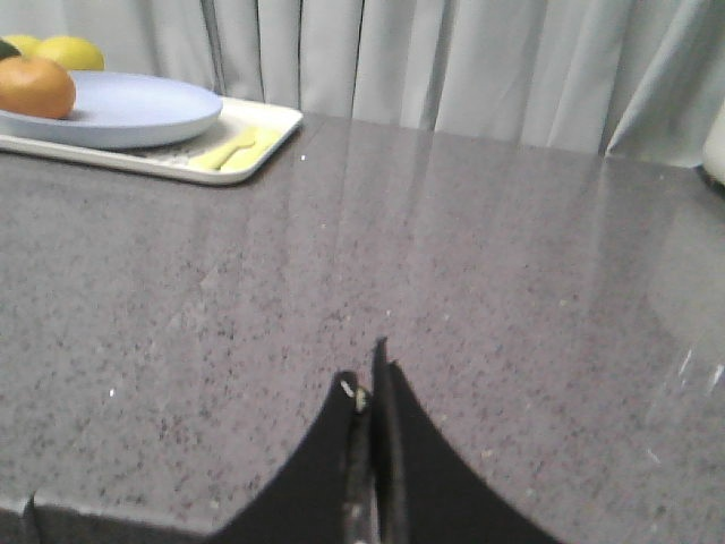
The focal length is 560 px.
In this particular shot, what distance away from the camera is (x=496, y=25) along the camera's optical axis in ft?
2.22

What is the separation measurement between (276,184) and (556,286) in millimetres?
248

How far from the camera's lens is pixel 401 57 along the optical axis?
28.22 inches

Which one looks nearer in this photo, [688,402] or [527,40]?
[688,402]

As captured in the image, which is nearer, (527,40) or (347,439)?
(347,439)

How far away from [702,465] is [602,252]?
0.22m

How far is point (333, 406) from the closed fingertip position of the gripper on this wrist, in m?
0.02

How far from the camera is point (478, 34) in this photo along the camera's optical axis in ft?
2.23

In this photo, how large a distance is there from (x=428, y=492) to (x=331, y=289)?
27.5 centimetres

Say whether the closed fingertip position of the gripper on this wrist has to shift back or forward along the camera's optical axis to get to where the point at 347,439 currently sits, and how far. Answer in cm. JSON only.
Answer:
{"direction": "back", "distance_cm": 3.1}

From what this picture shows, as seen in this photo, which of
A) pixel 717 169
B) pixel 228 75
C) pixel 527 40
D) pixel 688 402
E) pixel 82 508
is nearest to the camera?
pixel 82 508

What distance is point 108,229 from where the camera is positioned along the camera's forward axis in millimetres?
376

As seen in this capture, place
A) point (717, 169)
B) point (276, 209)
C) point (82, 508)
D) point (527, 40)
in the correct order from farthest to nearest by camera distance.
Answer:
1. point (527, 40)
2. point (717, 169)
3. point (276, 209)
4. point (82, 508)

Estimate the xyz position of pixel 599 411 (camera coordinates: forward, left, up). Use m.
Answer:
(0.273, -0.117, -0.074)

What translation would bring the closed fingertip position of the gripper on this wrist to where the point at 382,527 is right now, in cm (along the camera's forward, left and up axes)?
(-2.0, -0.1, -1.4)

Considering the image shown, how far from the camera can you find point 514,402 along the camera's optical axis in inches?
10.70

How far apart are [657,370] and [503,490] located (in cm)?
14.1

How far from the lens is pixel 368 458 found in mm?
94

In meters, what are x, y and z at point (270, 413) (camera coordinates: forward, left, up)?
(0.245, 0.039, -0.068)

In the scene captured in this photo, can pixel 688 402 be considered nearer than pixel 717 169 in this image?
Yes

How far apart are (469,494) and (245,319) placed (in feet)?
0.81

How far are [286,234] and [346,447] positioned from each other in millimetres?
330

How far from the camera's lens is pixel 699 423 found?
275mm

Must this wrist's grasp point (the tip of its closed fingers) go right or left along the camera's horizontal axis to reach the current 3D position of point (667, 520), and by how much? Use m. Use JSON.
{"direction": "right", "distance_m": 0.118}

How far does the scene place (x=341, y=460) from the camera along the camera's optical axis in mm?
79

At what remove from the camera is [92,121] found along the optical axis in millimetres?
568

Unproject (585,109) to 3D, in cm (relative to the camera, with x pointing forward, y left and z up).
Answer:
(70.6, -28.4, 18.8)
